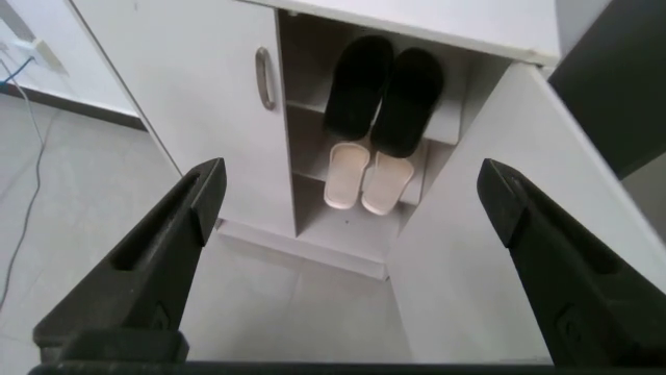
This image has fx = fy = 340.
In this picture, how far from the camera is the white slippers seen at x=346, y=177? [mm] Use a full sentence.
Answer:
The white slippers seen at x=346, y=177 has a depth from the camera of 807 millimeters.
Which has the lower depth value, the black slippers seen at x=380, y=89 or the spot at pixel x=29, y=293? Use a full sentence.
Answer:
Between the black slippers seen at x=380, y=89 and the spot at pixel x=29, y=293, the one closer to the camera is the black slippers seen at x=380, y=89.
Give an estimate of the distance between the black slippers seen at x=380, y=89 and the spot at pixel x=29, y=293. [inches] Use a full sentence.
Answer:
In the real scene, the black slippers seen at x=380, y=89 and the spot at pixel x=29, y=293 are separated by 49.2 inches, point to point.
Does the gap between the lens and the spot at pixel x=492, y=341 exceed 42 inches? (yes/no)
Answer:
No
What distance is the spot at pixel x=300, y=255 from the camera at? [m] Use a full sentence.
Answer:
The depth of the spot at pixel x=300, y=255 is 1.118 meters.
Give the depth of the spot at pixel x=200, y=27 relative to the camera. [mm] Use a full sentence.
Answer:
The distance from the camera to the spot at pixel x=200, y=27 is 426 millimeters.
